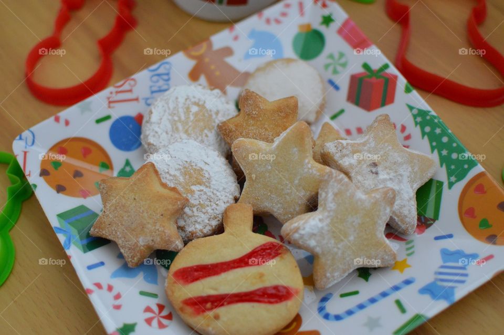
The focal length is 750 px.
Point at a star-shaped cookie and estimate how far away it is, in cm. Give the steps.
Location: (384, 168)
Opposite edges: (344, 140), (416, 213)
Size in pixels = √((416 − 344)² + (213 − 140)²) = 103 px
Real size ≈ 5.1 cm
Depth = focal length × real size ÷ size in pixels = 750 × 5.1 ÷ 103 = 37.1 cm
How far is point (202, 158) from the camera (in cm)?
37.4
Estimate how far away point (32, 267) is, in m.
0.38
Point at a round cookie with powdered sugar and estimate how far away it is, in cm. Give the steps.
Location: (197, 186)
Opposite edges: (179, 142), (217, 232)
Size in pixels = √((217 − 179)² + (232 − 142)²) = 98 px
Real size ≈ 4.8 cm
Depth = focal length × real size ÷ size in pixels = 750 × 4.8 ÷ 98 = 36.7 cm
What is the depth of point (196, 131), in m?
0.39
